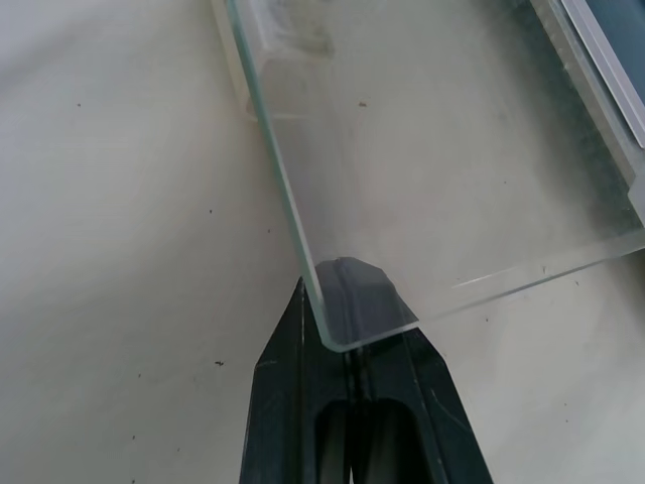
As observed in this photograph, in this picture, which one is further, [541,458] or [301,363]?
[541,458]

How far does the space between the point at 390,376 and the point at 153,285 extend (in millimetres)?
64

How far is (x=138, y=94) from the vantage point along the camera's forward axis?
0.369ft

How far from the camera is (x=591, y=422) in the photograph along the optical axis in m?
0.142

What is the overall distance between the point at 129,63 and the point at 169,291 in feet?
0.226

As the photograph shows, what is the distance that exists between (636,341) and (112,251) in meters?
0.197

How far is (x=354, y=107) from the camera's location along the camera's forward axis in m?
0.124

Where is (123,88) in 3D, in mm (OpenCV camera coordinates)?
(-55, -43, 111)

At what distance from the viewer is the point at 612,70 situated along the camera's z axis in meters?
0.132

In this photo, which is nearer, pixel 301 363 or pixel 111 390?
pixel 301 363

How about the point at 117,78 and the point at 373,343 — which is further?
the point at 117,78

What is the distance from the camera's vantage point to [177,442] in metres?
0.089

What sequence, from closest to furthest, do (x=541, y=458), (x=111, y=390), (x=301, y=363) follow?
(x=301, y=363) → (x=111, y=390) → (x=541, y=458)

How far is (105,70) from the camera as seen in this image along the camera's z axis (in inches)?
4.38

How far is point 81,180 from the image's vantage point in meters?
0.099

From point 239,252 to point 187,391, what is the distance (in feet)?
0.120

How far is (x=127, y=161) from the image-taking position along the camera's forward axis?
0.344 ft

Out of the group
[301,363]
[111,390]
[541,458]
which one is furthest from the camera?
[541,458]

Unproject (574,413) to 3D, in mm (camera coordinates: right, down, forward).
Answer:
(92, 62, 140)

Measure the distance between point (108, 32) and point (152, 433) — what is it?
0.111 meters

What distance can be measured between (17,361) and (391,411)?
3.14 inches

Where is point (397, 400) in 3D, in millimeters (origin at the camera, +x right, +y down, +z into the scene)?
(12, 24, 60)

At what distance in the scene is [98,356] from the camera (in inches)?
3.56
